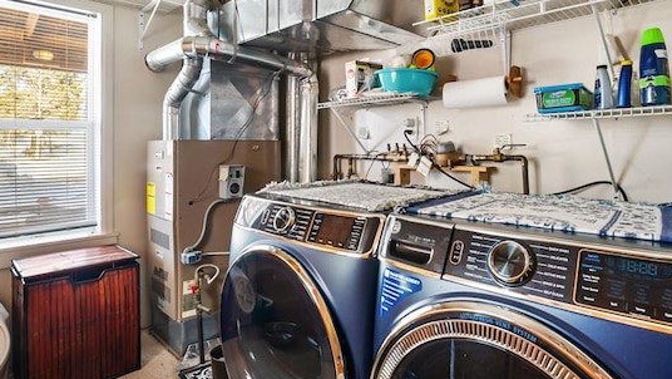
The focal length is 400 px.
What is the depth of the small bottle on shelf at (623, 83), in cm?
137.2
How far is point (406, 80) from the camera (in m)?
1.928
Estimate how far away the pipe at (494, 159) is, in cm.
181.8
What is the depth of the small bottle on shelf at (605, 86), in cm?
142.1
